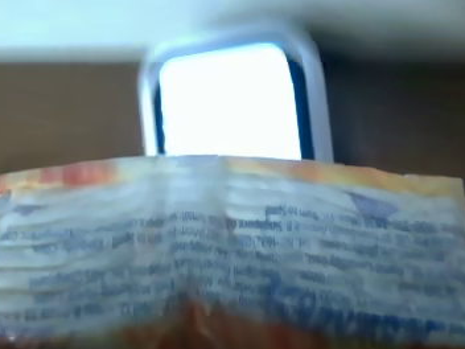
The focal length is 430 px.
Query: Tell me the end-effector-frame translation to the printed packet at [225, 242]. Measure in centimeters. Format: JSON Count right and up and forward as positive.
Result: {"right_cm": 0.2, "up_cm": 3.0, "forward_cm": -2.1}
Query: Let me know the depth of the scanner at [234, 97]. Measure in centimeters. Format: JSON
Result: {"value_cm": 19.2}
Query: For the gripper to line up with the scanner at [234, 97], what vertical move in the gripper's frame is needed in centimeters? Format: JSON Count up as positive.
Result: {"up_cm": 0.5}
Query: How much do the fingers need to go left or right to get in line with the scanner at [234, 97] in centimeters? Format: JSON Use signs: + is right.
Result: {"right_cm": 0.8}
